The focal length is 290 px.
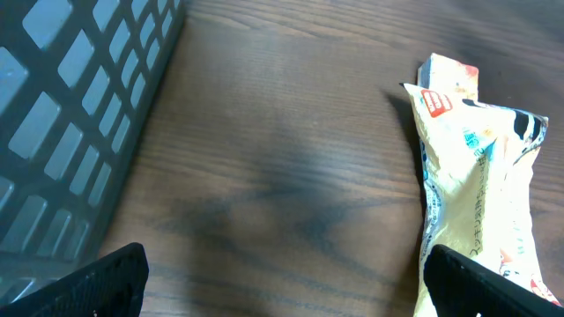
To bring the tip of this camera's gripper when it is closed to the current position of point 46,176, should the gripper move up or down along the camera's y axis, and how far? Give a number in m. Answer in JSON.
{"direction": "up", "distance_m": 0.026}

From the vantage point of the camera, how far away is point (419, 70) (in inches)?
12.08

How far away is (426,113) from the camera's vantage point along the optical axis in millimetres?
237

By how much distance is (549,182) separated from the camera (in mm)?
266

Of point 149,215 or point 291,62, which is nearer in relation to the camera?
point 149,215

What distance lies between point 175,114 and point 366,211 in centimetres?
18.3

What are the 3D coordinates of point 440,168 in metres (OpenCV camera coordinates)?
(0.124, 0.007, 0.226)

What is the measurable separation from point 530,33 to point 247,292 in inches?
17.89

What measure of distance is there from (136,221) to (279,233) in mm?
107

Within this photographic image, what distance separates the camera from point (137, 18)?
7.62 inches

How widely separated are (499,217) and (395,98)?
145mm

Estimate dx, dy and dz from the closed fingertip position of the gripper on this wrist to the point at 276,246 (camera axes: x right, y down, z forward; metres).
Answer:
(-0.005, 0.031, 0.119)

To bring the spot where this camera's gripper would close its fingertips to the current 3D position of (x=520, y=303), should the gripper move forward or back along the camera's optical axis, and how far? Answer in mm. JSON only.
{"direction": "back", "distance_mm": 37}

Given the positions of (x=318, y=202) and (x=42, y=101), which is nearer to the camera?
(x=42, y=101)

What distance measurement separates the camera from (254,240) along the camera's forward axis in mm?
215

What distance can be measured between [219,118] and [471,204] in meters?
0.209

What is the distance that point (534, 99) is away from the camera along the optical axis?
31.0 cm

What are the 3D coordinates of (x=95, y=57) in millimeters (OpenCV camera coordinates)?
(-102, -55, 154)

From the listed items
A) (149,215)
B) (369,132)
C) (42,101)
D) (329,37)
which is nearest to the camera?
(42,101)

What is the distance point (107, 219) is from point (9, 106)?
11.7 centimetres

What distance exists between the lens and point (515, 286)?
65 millimetres

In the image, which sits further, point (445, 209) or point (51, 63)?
point (445, 209)

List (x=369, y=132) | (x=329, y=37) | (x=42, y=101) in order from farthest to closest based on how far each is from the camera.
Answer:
1. (x=329, y=37)
2. (x=369, y=132)
3. (x=42, y=101)

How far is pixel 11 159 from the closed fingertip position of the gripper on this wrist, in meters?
0.112

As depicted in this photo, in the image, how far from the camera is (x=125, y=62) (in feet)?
0.618

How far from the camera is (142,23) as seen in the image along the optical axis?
203 millimetres

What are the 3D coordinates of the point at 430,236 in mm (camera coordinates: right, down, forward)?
(116, 61, 224)
